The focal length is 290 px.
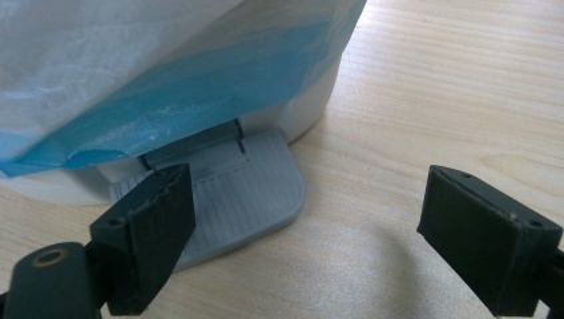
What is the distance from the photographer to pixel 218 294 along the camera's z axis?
0.102 m

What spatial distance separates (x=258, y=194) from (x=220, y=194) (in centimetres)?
1.4

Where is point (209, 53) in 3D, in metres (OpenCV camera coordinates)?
(-0.020, -0.029, 0.080)

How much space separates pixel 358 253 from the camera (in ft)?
0.363

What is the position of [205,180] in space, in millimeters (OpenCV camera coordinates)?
(-26, 7, 99)

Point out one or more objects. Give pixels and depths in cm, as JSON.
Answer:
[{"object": "grey pedal", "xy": [245, 193], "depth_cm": 11.3}]

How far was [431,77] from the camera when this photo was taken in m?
0.168

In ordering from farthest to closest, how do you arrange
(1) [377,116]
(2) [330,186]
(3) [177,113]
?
(1) [377,116]
(2) [330,186]
(3) [177,113]

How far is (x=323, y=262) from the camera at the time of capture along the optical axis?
0.109m

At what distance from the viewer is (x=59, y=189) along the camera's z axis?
3.97 inches

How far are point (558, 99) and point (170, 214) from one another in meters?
0.207

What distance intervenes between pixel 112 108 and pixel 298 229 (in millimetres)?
77

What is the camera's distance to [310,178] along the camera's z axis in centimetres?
12.9

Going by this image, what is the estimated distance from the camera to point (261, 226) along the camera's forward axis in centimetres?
10.7

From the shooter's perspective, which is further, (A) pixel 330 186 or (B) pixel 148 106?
(A) pixel 330 186

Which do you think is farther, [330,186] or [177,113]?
[330,186]

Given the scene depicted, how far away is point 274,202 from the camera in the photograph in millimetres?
101

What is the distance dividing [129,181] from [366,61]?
146mm
